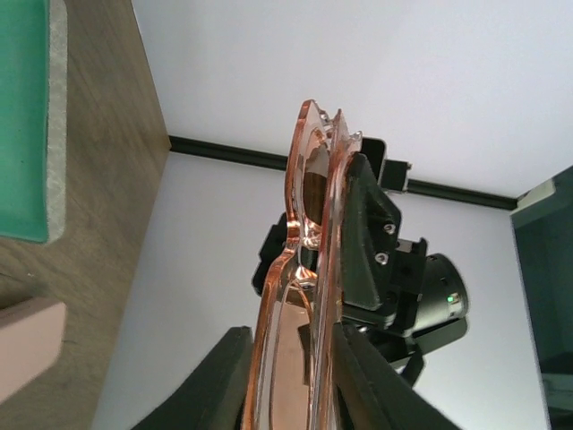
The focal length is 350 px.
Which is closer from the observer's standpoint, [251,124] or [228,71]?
[228,71]

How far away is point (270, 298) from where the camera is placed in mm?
106

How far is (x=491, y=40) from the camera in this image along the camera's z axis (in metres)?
0.53

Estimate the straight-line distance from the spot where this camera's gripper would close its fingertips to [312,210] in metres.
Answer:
0.05

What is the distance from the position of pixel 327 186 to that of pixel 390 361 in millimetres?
192

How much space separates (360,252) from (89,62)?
41.2 cm

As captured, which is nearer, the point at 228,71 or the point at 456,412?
the point at 228,71

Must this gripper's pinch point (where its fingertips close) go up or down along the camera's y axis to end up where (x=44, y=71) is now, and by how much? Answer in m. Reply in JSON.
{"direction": "up", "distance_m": 0.125}

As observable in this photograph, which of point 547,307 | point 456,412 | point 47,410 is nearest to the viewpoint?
point 47,410

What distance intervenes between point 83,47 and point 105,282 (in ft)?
1.14

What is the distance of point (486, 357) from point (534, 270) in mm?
2179

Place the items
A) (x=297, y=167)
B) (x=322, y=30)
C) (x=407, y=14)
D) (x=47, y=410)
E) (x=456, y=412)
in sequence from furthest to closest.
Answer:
(x=456, y=412), (x=322, y=30), (x=407, y=14), (x=47, y=410), (x=297, y=167)

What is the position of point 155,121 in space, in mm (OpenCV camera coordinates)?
(-264, -190, 685)

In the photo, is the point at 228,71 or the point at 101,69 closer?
the point at 101,69

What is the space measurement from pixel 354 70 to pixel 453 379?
67.9 cm

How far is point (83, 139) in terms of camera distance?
0.43m

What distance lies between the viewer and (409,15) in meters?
0.51

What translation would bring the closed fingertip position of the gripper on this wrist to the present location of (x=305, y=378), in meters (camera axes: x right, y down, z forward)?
(0.004, 0.011, 0.004)

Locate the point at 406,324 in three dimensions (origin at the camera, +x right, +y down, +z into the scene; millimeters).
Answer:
(65, 60, 196)

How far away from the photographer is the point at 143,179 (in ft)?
2.20

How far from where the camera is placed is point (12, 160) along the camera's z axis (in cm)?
23.8

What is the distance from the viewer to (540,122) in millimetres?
680

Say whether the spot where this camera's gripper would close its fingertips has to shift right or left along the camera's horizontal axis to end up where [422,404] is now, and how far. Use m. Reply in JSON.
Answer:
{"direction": "right", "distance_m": 0.020}

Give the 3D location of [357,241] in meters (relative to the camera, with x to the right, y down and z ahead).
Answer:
(0.032, 0.011, 0.168)

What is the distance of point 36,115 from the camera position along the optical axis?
0.22 meters

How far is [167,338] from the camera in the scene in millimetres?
712

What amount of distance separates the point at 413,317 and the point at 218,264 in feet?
2.08
